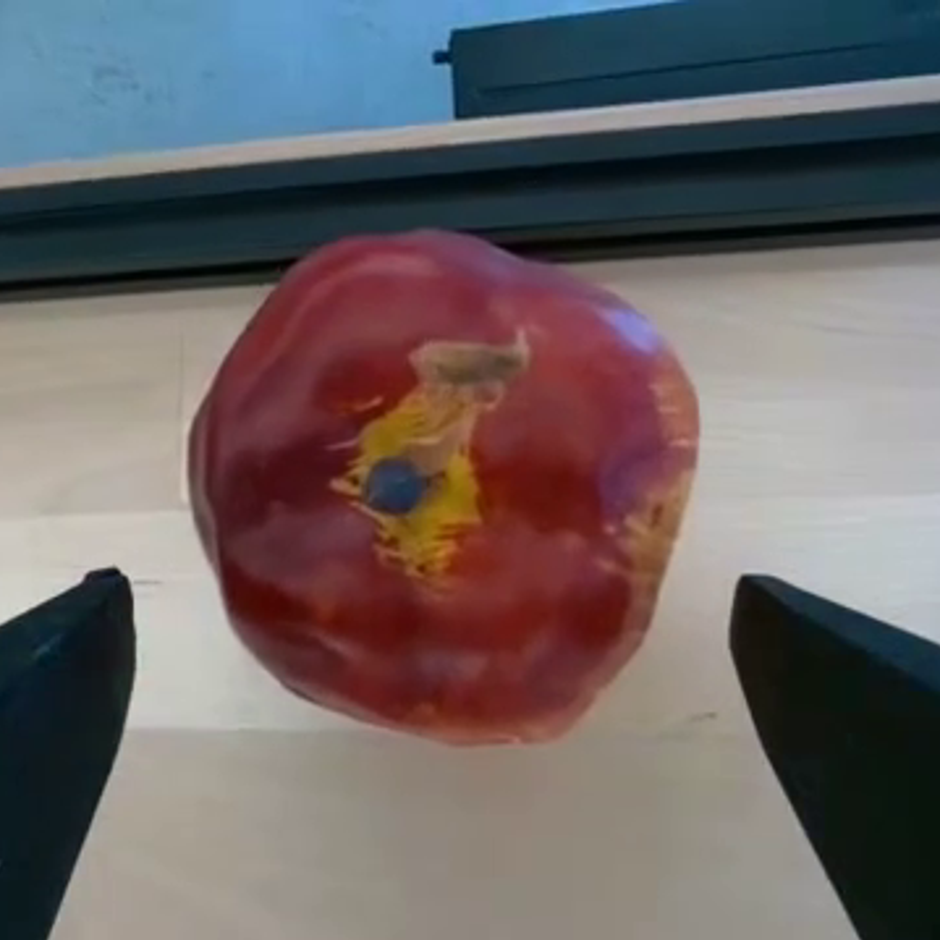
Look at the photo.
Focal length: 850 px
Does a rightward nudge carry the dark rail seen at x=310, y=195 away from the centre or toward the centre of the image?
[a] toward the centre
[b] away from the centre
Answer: [a] toward the centre
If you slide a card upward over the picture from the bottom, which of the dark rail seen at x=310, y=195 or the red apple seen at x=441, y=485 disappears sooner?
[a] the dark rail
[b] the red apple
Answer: [b] the red apple
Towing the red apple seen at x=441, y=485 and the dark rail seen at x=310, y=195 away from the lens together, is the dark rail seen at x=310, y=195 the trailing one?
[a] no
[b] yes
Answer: [a] no
